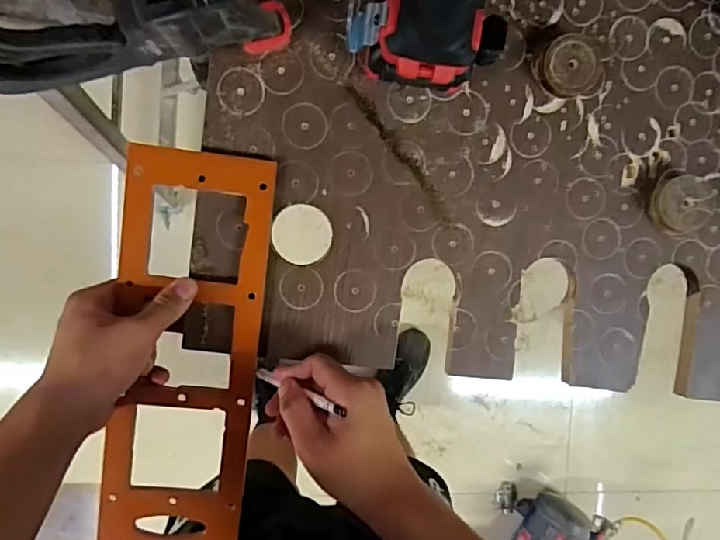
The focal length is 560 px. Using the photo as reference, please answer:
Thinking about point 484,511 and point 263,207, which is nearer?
point 263,207

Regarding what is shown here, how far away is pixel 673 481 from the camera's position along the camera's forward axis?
1544 mm

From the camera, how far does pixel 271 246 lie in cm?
46.0

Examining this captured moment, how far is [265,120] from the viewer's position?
1.448 ft

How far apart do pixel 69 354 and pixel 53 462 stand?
0.227ft

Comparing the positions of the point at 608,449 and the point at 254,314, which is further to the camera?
the point at 608,449

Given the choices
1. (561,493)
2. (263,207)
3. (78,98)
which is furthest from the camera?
(561,493)

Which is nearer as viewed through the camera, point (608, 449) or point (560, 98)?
point (560, 98)

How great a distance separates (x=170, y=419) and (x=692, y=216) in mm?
860

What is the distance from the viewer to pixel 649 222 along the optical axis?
0.470 meters

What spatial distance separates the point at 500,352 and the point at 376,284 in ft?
0.404

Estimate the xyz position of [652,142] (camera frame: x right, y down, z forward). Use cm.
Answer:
(25.1, -10.9, 46.8)

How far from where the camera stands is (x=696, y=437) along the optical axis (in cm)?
154.2

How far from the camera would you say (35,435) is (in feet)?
1.138

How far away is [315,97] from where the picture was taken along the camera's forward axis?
1.448 feet

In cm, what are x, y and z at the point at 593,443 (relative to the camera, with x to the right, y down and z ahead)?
(64.3, 47.7, 148.5)

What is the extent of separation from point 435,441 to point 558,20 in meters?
1.132

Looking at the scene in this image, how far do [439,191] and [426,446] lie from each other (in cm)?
106.1

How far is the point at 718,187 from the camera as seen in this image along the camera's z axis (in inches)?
18.80

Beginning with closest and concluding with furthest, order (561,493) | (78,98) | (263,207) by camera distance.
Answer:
(263,207), (78,98), (561,493)

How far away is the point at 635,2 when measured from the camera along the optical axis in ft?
1.502

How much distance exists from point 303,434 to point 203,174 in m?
0.210

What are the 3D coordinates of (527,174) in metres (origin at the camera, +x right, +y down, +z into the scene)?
(0.140, -0.080, 0.461)
